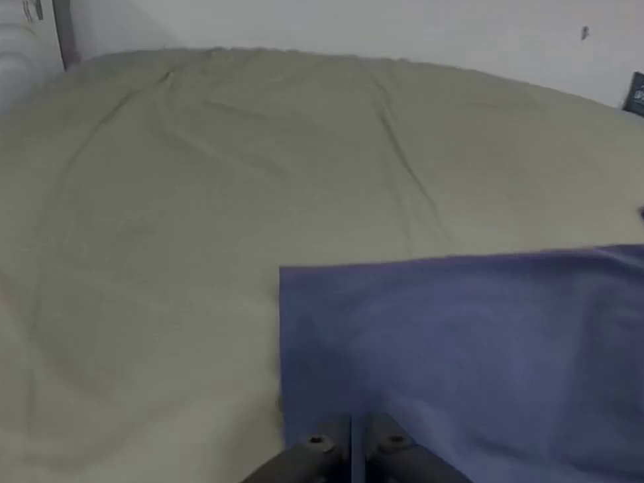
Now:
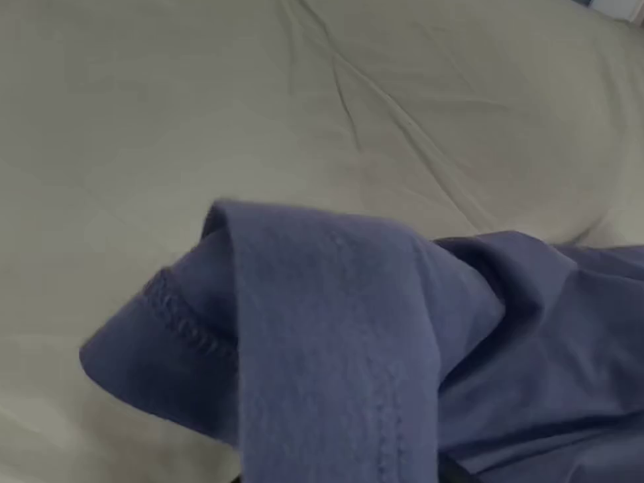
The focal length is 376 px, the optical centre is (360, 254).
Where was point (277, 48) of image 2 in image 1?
[409, 240]
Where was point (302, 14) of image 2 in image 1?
[423, 192]
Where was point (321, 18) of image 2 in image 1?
[441, 198]
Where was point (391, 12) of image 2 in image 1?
[499, 184]
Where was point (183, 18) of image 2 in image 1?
[314, 191]
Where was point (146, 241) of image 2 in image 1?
hidden
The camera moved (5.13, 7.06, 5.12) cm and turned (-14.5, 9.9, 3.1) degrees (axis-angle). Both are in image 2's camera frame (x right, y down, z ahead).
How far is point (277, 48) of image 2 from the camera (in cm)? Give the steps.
Match in image 1: (409, 240)
Lens distortion: too large to triangulate
Estimated depth ≈ 27.2 cm
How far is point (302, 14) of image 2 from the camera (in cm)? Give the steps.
Match in image 1: (423, 192)
Lens distortion: too large to triangulate
Estimated depth ≈ 31.9 cm
